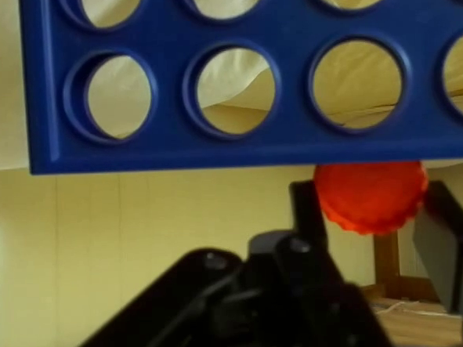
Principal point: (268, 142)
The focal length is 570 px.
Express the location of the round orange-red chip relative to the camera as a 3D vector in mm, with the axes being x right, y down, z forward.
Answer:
[28, 14, 157]
